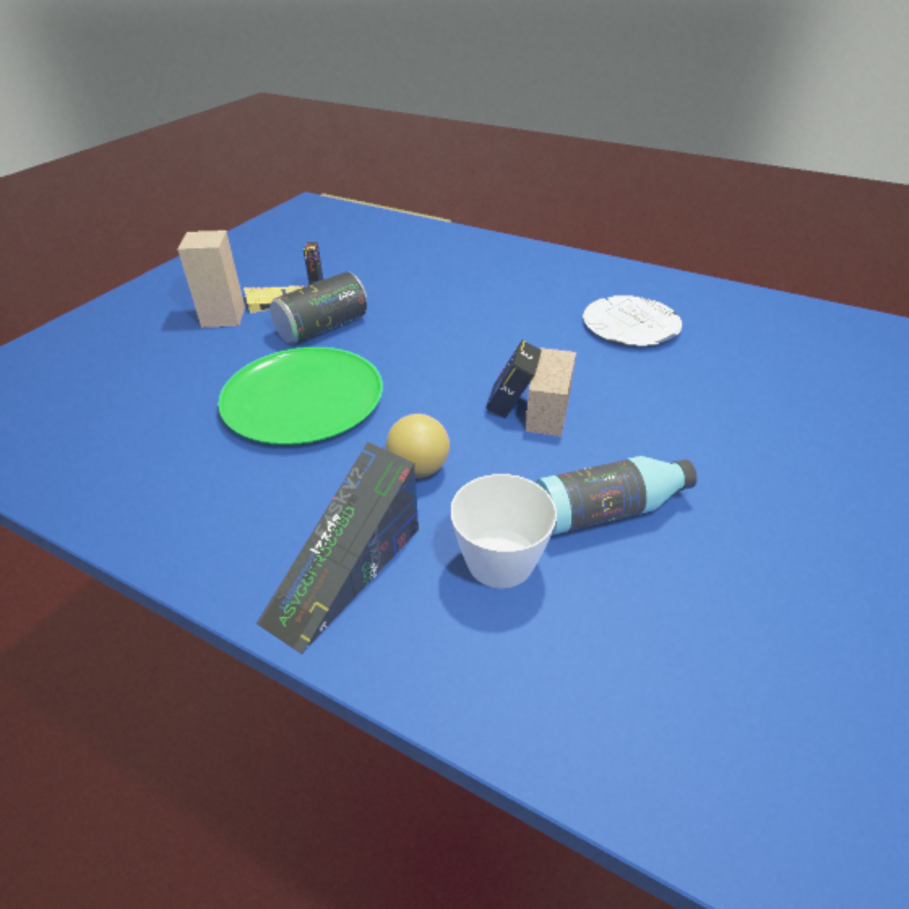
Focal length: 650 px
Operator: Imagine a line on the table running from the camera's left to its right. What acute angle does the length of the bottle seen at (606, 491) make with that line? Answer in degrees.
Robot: 17
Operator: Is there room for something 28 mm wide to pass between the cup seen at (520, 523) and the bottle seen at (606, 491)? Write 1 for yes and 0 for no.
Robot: 0
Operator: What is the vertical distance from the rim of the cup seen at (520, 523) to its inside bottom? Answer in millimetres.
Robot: 60
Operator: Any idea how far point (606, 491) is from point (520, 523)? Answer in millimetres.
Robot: 86
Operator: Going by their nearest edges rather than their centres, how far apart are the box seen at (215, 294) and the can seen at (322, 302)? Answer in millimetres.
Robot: 61
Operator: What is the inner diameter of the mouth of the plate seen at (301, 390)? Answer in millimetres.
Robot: 189
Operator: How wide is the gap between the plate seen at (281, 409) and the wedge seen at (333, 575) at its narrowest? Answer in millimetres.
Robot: 114
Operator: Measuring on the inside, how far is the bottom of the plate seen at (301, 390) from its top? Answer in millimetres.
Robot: 11
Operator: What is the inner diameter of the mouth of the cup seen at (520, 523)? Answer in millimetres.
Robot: 89
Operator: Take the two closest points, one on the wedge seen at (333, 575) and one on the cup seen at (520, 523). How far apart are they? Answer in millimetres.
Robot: 42
